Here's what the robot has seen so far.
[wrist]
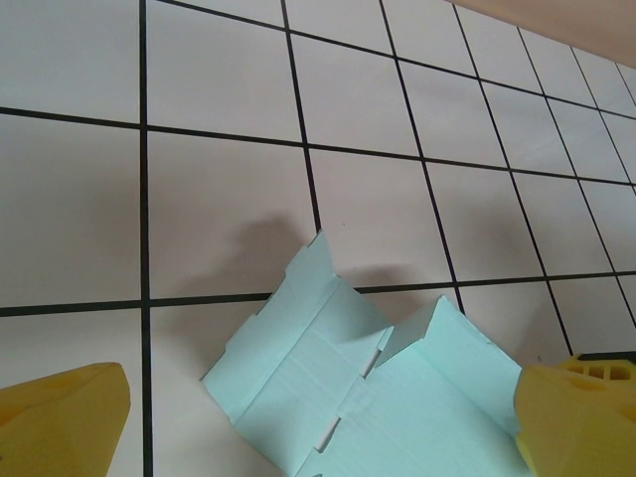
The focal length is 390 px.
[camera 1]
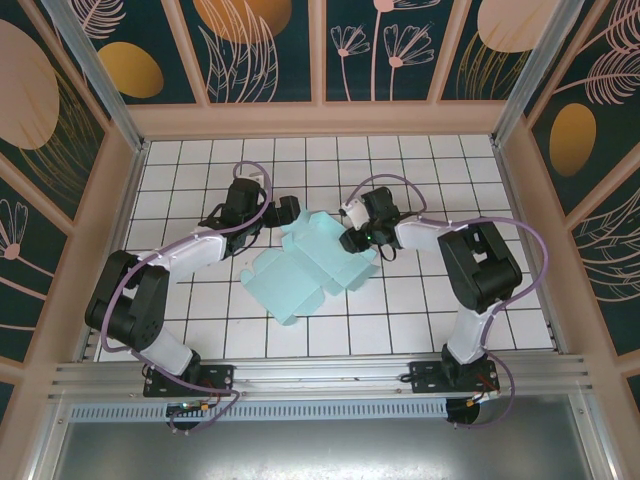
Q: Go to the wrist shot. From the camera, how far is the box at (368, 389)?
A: 221 millimeters
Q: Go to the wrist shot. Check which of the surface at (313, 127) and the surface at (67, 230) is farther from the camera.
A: The surface at (313, 127)
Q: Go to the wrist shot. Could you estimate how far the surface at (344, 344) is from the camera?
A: 224 millimeters
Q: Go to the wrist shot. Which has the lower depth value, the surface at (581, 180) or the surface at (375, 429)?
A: The surface at (375, 429)
